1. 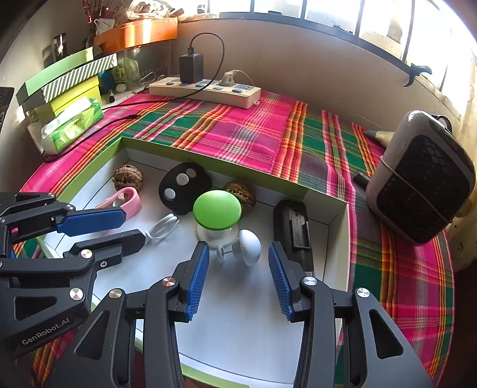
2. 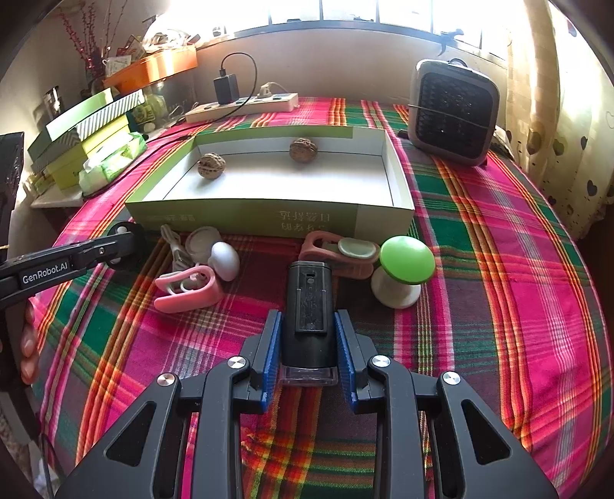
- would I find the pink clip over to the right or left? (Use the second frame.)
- Left.
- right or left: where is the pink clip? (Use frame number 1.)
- Left.
